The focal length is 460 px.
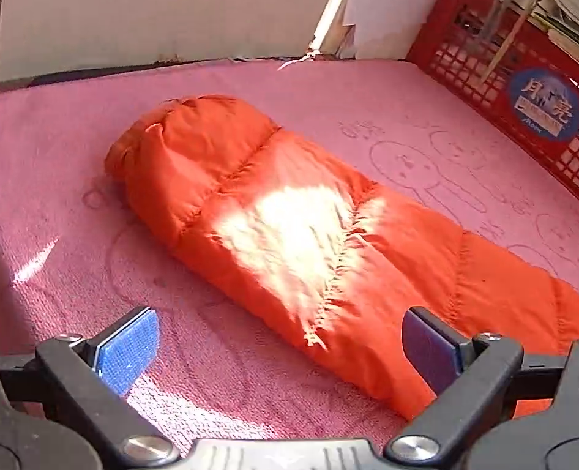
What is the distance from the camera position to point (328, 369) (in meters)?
0.18

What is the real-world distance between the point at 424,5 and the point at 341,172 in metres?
0.39

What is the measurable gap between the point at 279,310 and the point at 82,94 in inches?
7.30

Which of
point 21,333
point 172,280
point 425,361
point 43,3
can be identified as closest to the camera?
point 425,361

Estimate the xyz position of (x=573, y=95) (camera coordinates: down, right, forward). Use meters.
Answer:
(-0.159, 0.337, 0.448)

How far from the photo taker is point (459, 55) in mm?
522

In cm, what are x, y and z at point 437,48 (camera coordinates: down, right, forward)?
(-24.0, 19.4, 53.8)

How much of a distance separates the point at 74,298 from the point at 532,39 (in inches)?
21.16

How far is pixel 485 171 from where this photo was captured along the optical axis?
0.40m

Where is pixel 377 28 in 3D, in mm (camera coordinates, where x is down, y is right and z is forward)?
(-232, 101, 474)

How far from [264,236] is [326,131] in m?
0.16

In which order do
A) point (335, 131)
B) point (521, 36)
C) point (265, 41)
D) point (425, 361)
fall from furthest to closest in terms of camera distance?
point (521, 36), point (265, 41), point (335, 131), point (425, 361)

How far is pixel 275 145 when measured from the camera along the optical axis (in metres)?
0.23

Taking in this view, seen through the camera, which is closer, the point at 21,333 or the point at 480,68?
the point at 21,333

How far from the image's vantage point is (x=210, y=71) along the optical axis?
1.074ft

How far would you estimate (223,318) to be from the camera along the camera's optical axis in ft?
0.61

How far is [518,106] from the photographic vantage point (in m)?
0.50

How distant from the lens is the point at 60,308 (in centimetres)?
16.0

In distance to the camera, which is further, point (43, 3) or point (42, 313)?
point (43, 3)

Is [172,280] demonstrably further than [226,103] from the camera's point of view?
No

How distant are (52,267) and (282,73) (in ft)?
0.88

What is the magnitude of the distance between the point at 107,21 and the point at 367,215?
0.21 m

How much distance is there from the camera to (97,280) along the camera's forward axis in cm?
17.5
